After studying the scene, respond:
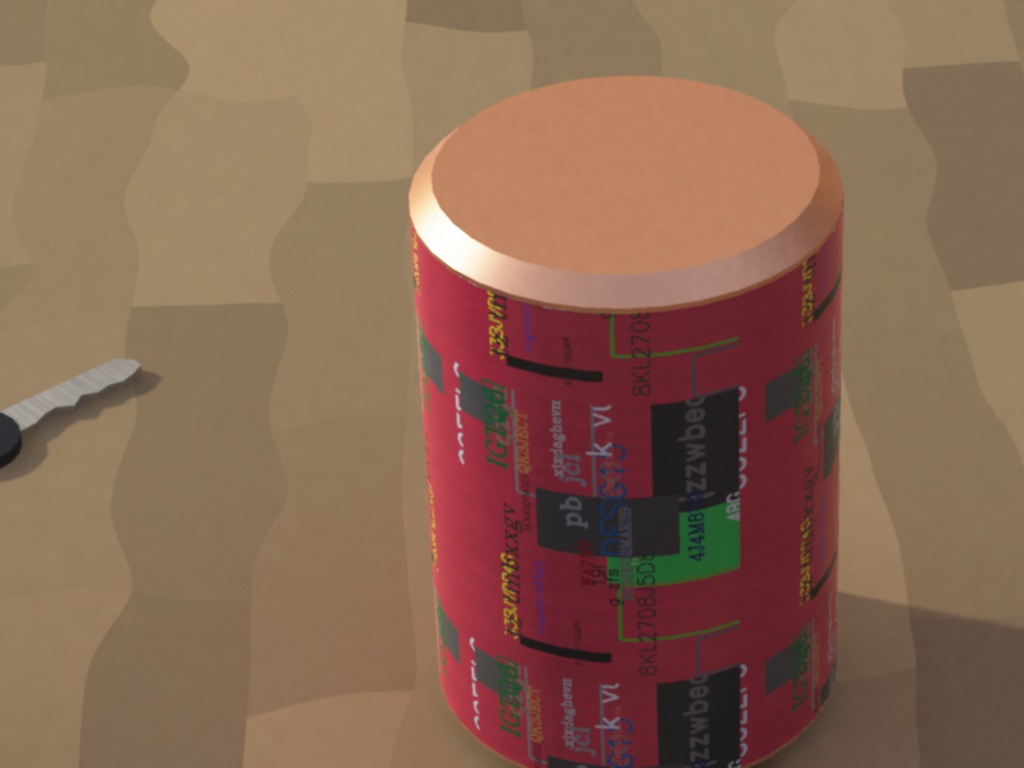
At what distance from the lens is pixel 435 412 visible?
0.612m

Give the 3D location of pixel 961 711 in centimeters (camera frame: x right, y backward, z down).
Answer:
(8.3, -65.1, 6.0)

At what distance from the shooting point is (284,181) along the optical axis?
0.819 meters

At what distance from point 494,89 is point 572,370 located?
0.914 feet

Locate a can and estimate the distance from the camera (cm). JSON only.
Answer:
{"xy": [632, 422], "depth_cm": 58.6}

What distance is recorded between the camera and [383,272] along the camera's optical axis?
2.575 feet

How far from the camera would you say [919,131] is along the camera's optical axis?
82.7cm

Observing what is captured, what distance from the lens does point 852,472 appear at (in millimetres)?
715

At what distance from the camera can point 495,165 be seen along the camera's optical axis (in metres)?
0.605

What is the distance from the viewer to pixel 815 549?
24.49 inches

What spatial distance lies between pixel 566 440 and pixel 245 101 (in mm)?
282

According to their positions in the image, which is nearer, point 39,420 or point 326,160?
point 39,420

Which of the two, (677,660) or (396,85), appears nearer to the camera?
(677,660)

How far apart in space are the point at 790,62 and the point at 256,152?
132mm

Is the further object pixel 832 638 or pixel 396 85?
pixel 396 85

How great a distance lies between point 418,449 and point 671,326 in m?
0.160

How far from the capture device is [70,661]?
2.212 feet

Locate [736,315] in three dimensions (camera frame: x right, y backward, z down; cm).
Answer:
(3.7, -57.9, -1.1)
